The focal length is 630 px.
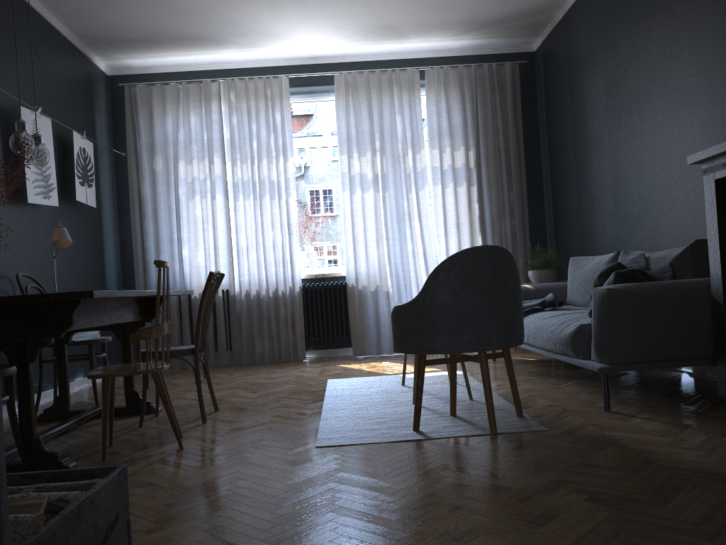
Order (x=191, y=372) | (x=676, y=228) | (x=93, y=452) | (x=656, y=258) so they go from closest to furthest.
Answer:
(x=93, y=452) < (x=656, y=258) < (x=676, y=228) < (x=191, y=372)

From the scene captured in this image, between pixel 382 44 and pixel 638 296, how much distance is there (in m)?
4.10

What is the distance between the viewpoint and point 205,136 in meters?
6.15

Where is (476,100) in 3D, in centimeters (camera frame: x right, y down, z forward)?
(111, -178, 614)

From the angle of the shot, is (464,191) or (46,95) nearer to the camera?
(46,95)

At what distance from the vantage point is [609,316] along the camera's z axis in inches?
116

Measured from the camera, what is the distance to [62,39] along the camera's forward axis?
5.25 meters

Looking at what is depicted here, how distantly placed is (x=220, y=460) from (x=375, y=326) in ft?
11.8

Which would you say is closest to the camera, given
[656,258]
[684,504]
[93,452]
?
[684,504]

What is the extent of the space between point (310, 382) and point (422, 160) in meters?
2.67

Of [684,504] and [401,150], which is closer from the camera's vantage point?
[684,504]

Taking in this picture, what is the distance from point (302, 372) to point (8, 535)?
14.9 feet

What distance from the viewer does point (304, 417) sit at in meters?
3.33

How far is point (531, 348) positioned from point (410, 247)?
2355 mm

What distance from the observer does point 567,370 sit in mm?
4371

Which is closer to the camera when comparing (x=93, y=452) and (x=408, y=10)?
(x=93, y=452)

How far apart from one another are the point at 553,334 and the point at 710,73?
5.50ft

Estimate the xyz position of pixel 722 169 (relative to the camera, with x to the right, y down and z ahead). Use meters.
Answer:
(1.56, -0.49, 2.72)

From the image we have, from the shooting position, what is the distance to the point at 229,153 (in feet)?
20.0

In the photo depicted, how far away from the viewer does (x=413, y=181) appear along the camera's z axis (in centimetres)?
617

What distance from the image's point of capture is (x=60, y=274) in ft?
16.1

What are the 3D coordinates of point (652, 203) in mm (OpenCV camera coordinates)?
(1936, -529, 4201)

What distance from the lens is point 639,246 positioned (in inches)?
174
